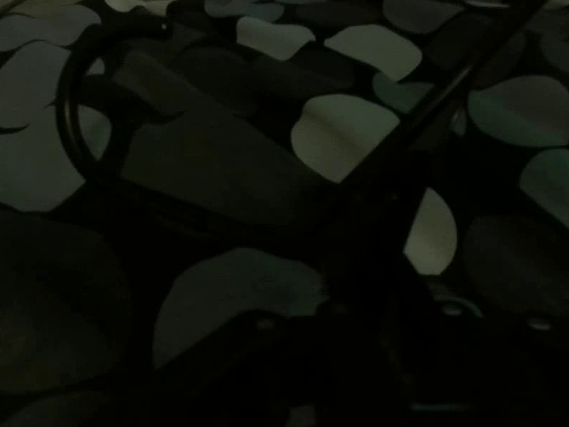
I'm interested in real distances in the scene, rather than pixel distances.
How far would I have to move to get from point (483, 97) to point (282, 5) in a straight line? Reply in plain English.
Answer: ~15.2 centimeters
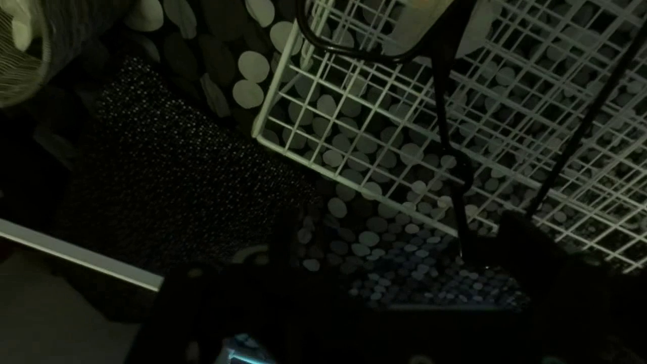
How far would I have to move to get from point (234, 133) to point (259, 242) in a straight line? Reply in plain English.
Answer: ~22.4 centimeters
